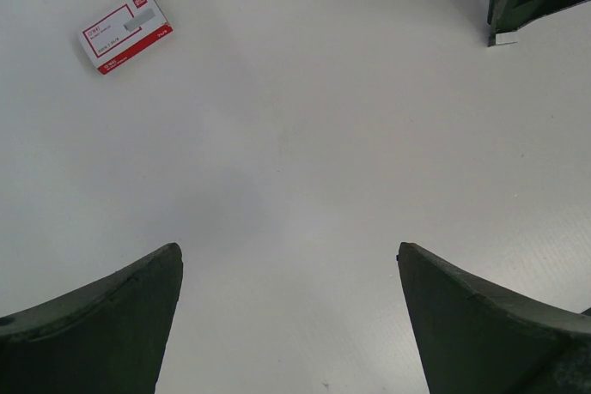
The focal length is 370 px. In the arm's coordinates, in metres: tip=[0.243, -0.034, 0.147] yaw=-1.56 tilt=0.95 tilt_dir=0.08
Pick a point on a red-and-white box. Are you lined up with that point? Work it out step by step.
Red-and-white box: at (124, 30)
Going straight down, the gripper lands at: (308, 242)
Gap right in the image ≈ -0.144 m
Gap up in the image ≈ 0.169 m
Image right, in the arm's axes = (cos(yaw), sin(yaw)) = (cos(-1.56), sin(-1.56)) = (0.011, -1.000)
Image up, in the arm's axes = (-sin(yaw), cos(yaw)) = (1.000, 0.011)
Move = gap right × image right + gap up × image up = -0.144 × (0.011, -1.000) + 0.169 × (1.000, 0.011) = (0.167, 0.146) m
New position = tip + move = (0.243, -0.034) + (0.167, 0.146) = (0.410, 0.112) m
Length of the move = √(0.167² + 0.146²) = 0.222 m
Lined up (within 0.02 m)? 0.222 ≥ 0.02, so no
